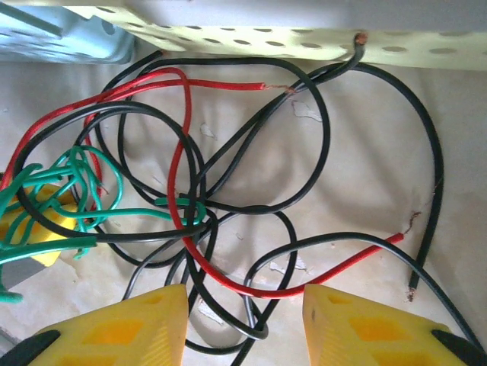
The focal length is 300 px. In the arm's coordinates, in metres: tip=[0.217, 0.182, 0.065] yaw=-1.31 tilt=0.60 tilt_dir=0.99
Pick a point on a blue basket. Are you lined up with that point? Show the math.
Blue basket: pixel (36, 33)
Going straight down, the gripper lands at: (291, 258)
Offset right in the picture ≈ -0.099 m
Offset up in the picture ≈ 0.102 m
Picture right, in the arm's axes = (cos(yaw), sin(yaw)) = (cos(-1.31), sin(-1.31)) = (0.258, -0.966)
Picture up, in the arm's axes = (-sin(yaw), cos(yaw)) = (0.966, 0.258)
Move = offset right * picture right + offset up * picture up = -0.099 * (0.258, -0.966) + 0.102 * (0.966, 0.258) = (0.073, 0.122) m
Goal = tip + move = (0.217, 0.182) + (0.073, 0.122) = (0.290, 0.304) m
Length of the move = sqrt(0.073^2 + 0.122^2) = 0.142 m
Lined up (within 0.02 m)? 0.142 >= 0.02, so no
